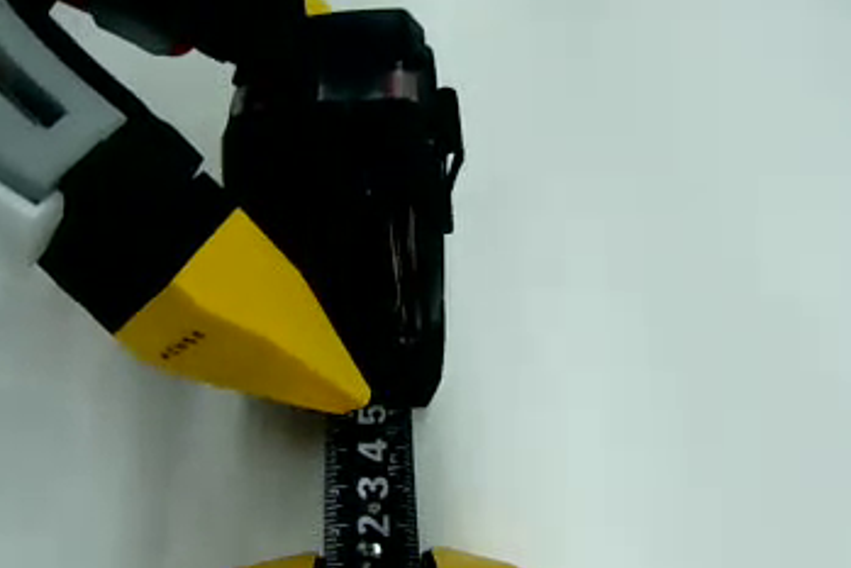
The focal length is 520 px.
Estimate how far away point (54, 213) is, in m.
0.061
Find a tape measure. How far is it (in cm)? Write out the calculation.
Location: (374, 513)
Edges: (325, 508), (415, 508)
Span in the image = 415 - 325 = 90 px
Actual span ~ 2.1 cm
Distance = focal length * actual span / span in the image = 520 * 2.1 / 90 = 12.1 cm
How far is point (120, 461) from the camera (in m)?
0.148
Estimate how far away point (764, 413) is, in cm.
12.7
